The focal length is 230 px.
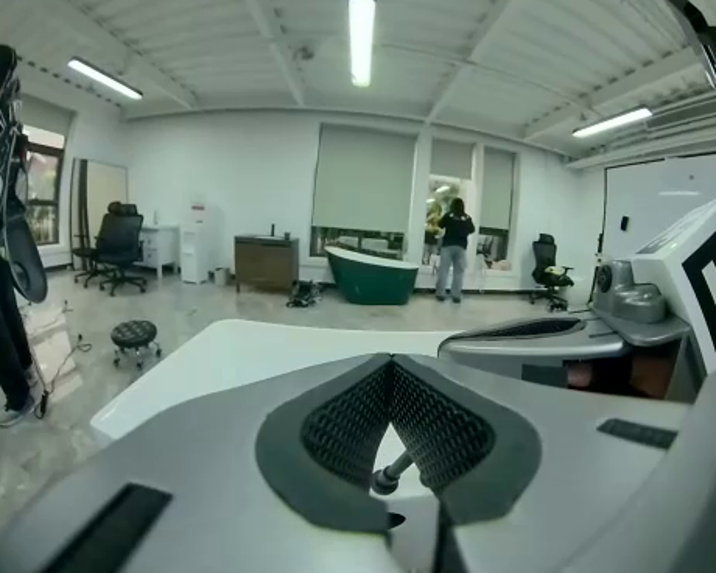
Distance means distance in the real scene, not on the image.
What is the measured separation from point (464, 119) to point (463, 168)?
794 mm

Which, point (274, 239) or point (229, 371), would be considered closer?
point (229, 371)

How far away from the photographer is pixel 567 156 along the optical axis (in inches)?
116.39

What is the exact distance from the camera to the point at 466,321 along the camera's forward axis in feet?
8.57

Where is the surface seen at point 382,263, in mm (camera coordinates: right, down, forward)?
(295, -274, 2891)

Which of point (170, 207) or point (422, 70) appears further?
point (170, 207)

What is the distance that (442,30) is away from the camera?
123.9cm

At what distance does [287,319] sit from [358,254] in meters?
1.29

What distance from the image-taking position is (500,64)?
1494 millimetres

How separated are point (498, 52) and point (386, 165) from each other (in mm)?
2177

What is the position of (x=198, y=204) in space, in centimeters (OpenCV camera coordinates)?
(-229.0, -105.6, 293.1)

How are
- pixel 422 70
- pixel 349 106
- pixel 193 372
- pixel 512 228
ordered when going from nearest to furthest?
pixel 193 372 < pixel 422 70 < pixel 349 106 < pixel 512 228

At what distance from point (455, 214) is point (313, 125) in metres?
2.49

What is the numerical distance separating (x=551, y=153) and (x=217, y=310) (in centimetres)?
570.3

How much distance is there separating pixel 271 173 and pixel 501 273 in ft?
13.35

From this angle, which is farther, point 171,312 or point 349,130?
point 349,130

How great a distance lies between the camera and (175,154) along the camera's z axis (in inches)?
120.43

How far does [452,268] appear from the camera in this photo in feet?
10.72

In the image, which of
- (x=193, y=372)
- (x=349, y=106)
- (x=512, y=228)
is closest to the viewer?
(x=193, y=372)

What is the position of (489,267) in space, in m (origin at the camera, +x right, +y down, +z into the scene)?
(2.214, -0.271, 3.627)

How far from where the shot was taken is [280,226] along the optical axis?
3.46m

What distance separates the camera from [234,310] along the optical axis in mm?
2503

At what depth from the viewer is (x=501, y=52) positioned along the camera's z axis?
1311 millimetres
